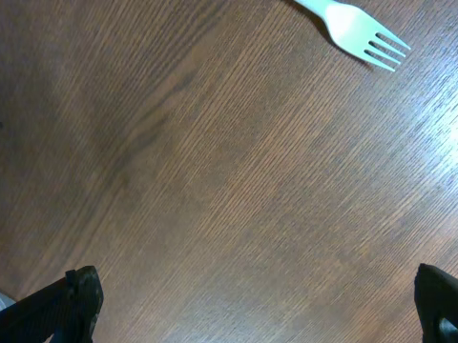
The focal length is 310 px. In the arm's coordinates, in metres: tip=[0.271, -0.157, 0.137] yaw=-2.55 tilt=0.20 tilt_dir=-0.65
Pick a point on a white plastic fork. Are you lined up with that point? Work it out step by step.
White plastic fork: at (355, 30)
Going straight down, the gripper lands at: (263, 170)
Offset right in the picture ≈ 0.059 m
Offset up in the picture ≈ 0.099 m
Picture right, in the arm's axes = (cos(yaw), sin(yaw)) = (cos(-2.55), sin(-2.55)) = (-0.830, -0.558)
Picture up, in the arm's axes = (-sin(yaw), cos(yaw)) = (0.558, -0.830)
Move = offset right × picture right + offset up × picture up = 0.059 × (-0.830, -0.558) + 0.099 × (0.558, -0.830) = (0.006, -0.115) m
Target = tip + move = (0.271, -0.157) + (0.006, -0.115) = (0.277, -0.272) m
Length of the move = √(0.006² + (-0.115)²) = 0.115 m
Lined up (within 0.02 m)? 0.115 ≥ 0.02, so no
